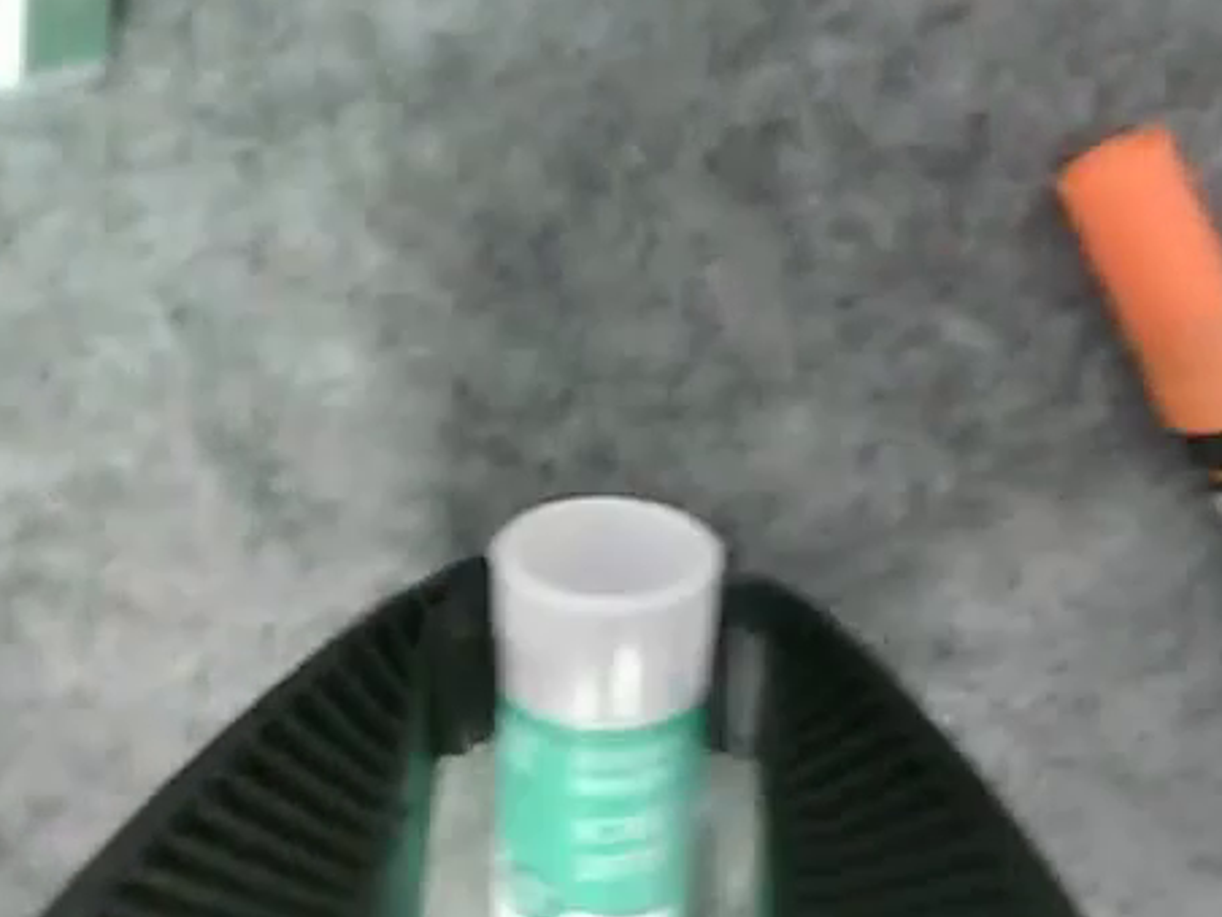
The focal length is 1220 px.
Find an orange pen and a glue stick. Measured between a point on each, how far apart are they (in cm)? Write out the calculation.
Orange pen: at (1215, 371), depth ≈ 10.6 cm
Glue stick: at (604, 580), depth ≈ 10.8 cm
Offset in the image plane ≈ 5.6 cm
Depth offset = 10.8 − 10.6 = 0.2 cm
Straight-line distance = √(offset in the image plane² + depth offset²) = √(5.6² + 0.2²) = 5.6 cm
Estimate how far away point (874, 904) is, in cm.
8.5
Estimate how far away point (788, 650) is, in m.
0.110
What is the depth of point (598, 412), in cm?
11.9
